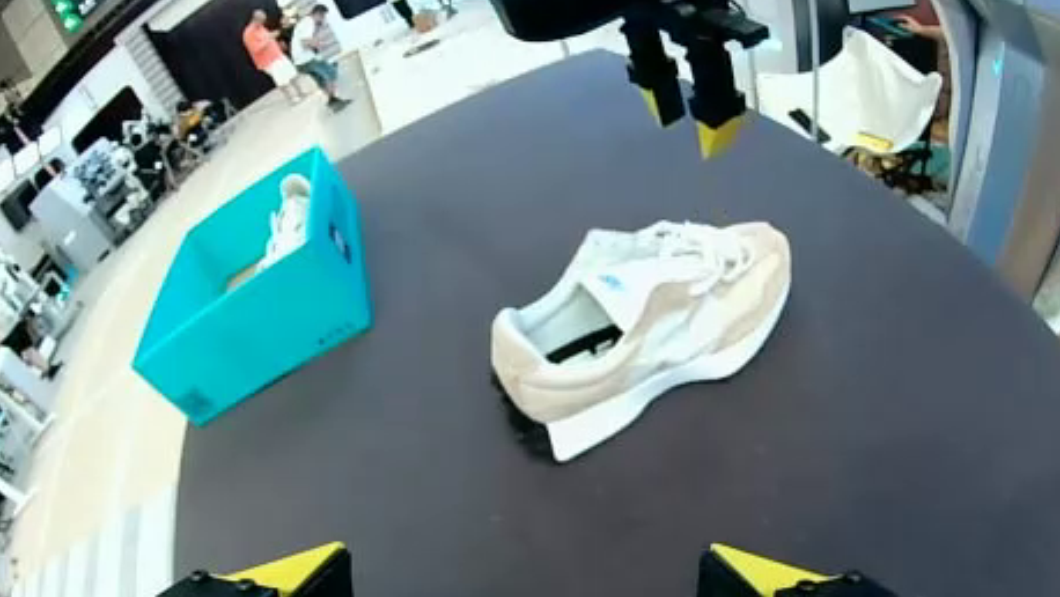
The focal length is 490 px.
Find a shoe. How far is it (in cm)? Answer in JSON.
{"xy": [646, 322], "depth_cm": 32.6}
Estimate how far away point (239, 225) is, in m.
0.740
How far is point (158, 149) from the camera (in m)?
5.030
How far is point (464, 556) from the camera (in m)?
0.359
